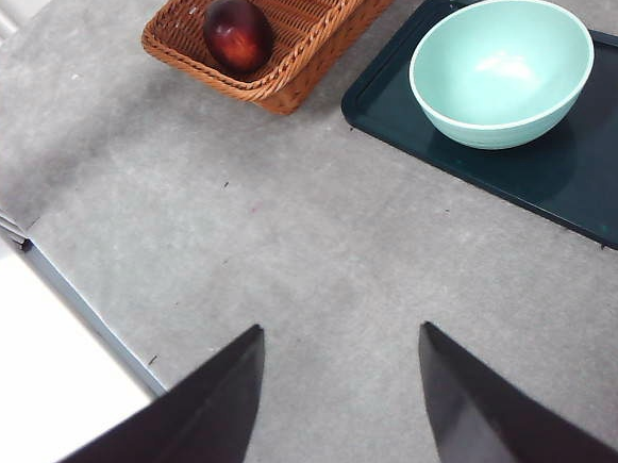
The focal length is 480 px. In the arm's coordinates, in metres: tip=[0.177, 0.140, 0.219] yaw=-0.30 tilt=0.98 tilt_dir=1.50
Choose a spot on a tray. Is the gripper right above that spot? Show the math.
Tray: pixel (594, 177)
Where the gripper would land: (446, 448)
Gap right in the picture ~ 0.121 m
Gap up in the picture ~ 0.165 m
Picture right, in the arm's axes = (cos(yaw), sin(yaw)) = (cos(-0.30), sin(-0.30)) = (0.955, -0.296)
Picture up, in the arm's axes = (-sin(yaw), cos(yaw)) = (0.296, 0.955)
Move = gap right * picture right + gap up * picture up = 0.121 * (0.955, -0.296) + 0.165 * (0.296, 0.955) = (0.164, 0.122) m
New position = tip + move = (0.177, 0.140) + (0.164, 0.122) = (0.341, 0.262) m
Distance to move = sqrt(0.164**2 + 0.122**2) = 0.204 m
Lined up (within 0.02 m)? 0.204 >= 0.02, so no
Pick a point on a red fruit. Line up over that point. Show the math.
Red fruit: pixel (237, 29)
Where the gripper would land: (446, 448)
Gap right in the picture ~ -0.136 m
Gap up in the picture ~ 0.341 m
Picture right, in the arm's axes = (cos(yaw), sin(yaw)) = (cos(-0.30), sin(-0.30)) = (0.955, -0.296)
Picture up, in the arm's axes = (-sin(yaw), cos(yaw)) = (0.296, 0.955)
Move = gap right * picture right + gap up * picture up = -0.136 * (0.955, -0.296) + 0.341 * (0.296, 0.955) = (-0.029, 0.366) m
New position = tip + move = (0.177, 0.140) + (-0.029, 0.366) = (0.148, 0.506) m
Distance to move = sqrt((-0.029)**2 + 0.366**2) = 0.367 m
Lined up before moving (within 0.02 m)? 0.367 >= 0.02, so no
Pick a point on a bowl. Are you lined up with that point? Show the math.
Bowl: pixel (499, 70)
Where the gripper would land: (446, 448)
Gap right in the picture ~ 0.077 m
Gap up in the picture ~ 0.271 m
Picture right, in the arm's axes = (cos(yaw), sin(yaw)) = (cos(-0.30), sin(-0.30)) = (0.955, -0.296)
Picture up, in the arm's axes = (-sin(yaw), cos(yaw)) = (0.296, 0.955)
Move = gap right * picture right + gap up * picture up = 0.077 * (0.955, -0.296) + 0.271 * (0.296, 0.955) = (0.154, 0.236) m
New position = tip + move = (0.177, 0.140) + (0.154, 0.236) = (0.331, 0.376) m
Distance to move = sqrt(0.154**2 + 0.236**2) = 0.282 m
Lined up (within 0.02 m)? 0.282 >= 0.02, so no
